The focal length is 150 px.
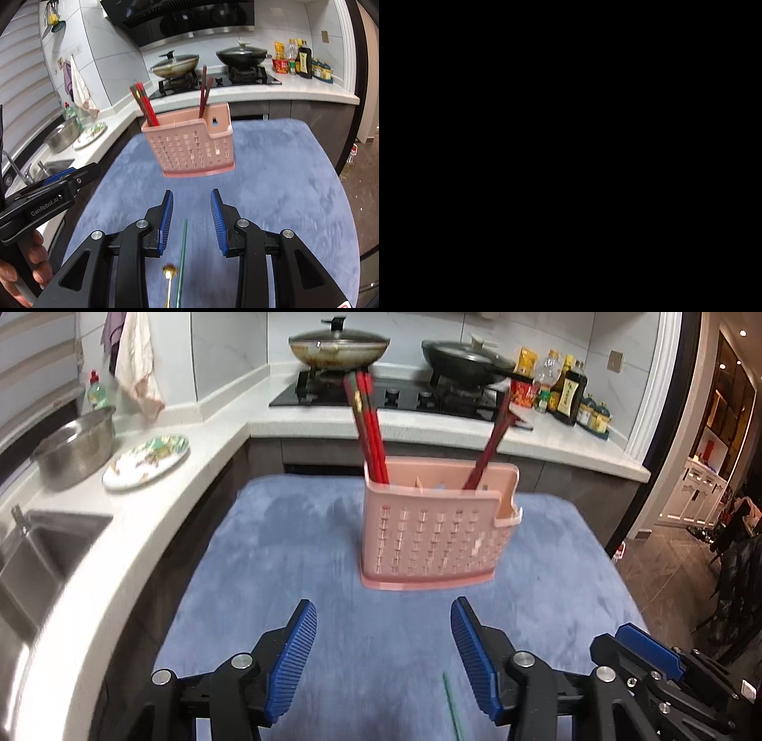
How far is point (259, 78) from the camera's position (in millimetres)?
717

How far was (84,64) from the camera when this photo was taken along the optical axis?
0.594 m

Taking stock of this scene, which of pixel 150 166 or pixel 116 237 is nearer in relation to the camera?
pixel 116 237

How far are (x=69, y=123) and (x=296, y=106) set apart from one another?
46.10 inches

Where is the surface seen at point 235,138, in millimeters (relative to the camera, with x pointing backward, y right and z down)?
(-446, 137, -45)

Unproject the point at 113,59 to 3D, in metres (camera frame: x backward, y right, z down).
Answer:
(-0.732, -0.476, -0.592)

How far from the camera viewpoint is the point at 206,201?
30.8 centimetres

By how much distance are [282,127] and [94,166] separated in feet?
1.698

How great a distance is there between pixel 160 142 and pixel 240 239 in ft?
0.916

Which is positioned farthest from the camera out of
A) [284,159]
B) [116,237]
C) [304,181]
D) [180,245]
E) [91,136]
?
[91,136]

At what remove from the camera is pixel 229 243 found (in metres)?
0.065

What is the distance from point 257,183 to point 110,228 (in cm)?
36.1

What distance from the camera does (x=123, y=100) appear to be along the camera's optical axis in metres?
0.848

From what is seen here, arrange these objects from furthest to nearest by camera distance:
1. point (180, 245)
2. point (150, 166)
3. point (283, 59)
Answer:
point (283, 59), point (150, 166), point (180, 245)

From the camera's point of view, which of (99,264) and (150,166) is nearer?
(99,264)

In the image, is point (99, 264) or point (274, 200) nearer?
point (99, 264)

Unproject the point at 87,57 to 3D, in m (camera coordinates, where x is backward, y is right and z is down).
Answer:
(-0.566, -0.563, -0.535)

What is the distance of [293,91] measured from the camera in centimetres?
53.3

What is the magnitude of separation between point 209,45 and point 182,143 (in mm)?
1030

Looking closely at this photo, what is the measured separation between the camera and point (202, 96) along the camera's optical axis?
0.298 meters

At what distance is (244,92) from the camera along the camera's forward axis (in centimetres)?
60.4

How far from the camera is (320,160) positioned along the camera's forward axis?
29.3 centimetres

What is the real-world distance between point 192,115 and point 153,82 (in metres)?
1.072
